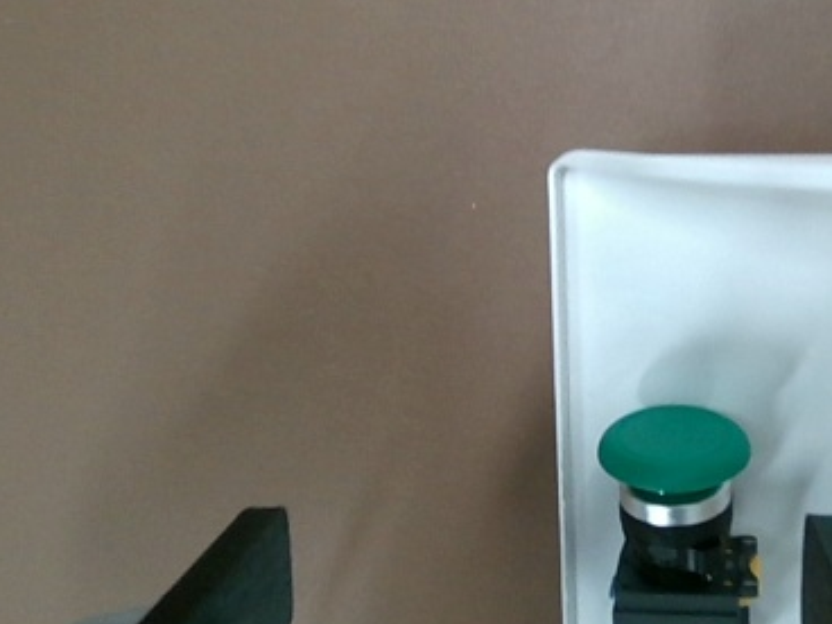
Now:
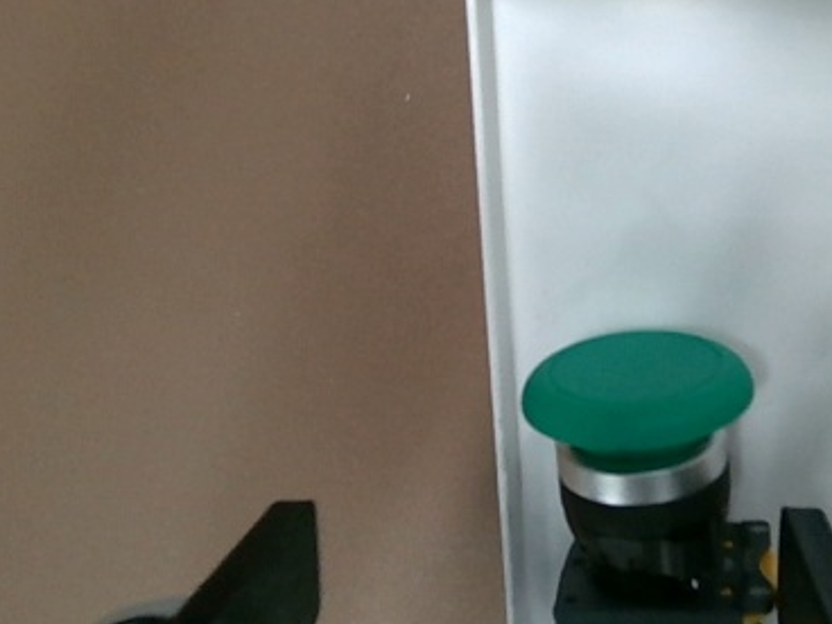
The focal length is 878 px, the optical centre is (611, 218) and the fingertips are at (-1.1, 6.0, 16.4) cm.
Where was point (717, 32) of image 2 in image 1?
[732, 222]
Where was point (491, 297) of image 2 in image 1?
[560, 375]
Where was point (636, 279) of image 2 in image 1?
[669, 371]
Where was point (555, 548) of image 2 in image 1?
[606, 547]
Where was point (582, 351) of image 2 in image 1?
[636, 421]
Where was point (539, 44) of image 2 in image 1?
[600, 215]
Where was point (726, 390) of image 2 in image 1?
[734, 453]
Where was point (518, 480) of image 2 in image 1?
[569, 490]
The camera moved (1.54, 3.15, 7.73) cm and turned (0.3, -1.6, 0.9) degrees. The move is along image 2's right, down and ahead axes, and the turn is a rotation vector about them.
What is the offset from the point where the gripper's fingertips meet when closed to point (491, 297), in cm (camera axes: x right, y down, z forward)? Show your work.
Same point in image 1: (560, 375)
Lens distortion: small
Without the rotation = (560, 375) rotated by (-0.3, 1.6, -0.9) degrees = (587, 380)
Parallax in x = 587 - 491 = 96 px
Pixels from centre = 587 - 611 = -24 px
Depth = (focal length * move right - pixels from centre * move ahead) / parallax = (878 * 1.54 - (-24) * 7.73) / 96 = (1352.12 - (-185.52)) / 96 = 1537.64 / 96 = 16.0 cm
Right of the camera = (x - centre x) * depth / focal length = (491 - 611) * 16.0 / 878 = -2.2 cm
Down from the camera = (y - centre y) * depth / focal length = (297 - 218) * 16.0 / 878 = 1.4 cm
Offset = (right, down, depth) - fingertips = (-2.2, 1.4, 16.0) - (-1.1, 6.0, 16.4) = (-1.1, -4.6, -0.4) cm
Would the fingertips close on that exact spot? no
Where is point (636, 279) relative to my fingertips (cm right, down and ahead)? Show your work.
Same point in image 1: (669, 371)
Lens distortion: small
Without the rotation = (669, 371) rotated by (-0.3, 1.6, -0.9) degrees = (696, 375)
Parallax in y = 375 - 279 = 96 px
Pixels from centre = 375 - 218 = 157 px
Depth = (focal length * move down - pixels from centre * move ahead) / parallax = (878 * 3.15 - 157 * 7.73) / 96 = (2765.7 - 1213.61) / 96 = 1552.09 / 96 = 16.2 cm
Right of the camera = (x - centre x) * depth / focal length = (636 - 611) * 16.2 / 878 = 0.5 cm
Down from the camera = (y - centre y) * depth / focal length = (279 - 218) * 16.2 / 878 = 1.1 cm
Offset = (right, down, depth) - fingertips = (0.5, 1.1, 16.2) - (-1.1, 6.0, 16.4) = (1.6, -4.9, -0.2) cm
Would the fingertips close on that exact spot? no
